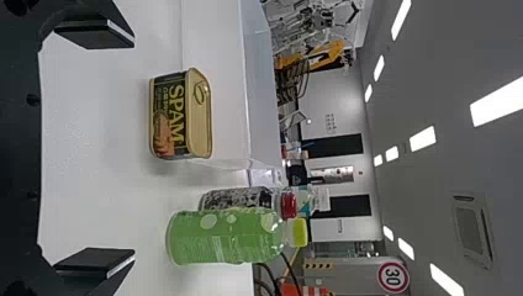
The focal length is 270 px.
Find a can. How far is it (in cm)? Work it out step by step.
Position in the image: (180, 122)
Opposite edges: (180, 72), (180, 158)
Apparent size = 158 - 72 = 86 px
Actual size ~ 10.1 cm
Distance = focal length * actual size / apparent size = 270 * 10.1 / 86 = 31.7 cm
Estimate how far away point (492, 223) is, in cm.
297.4
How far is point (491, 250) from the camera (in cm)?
303.6
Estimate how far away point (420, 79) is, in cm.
468.7
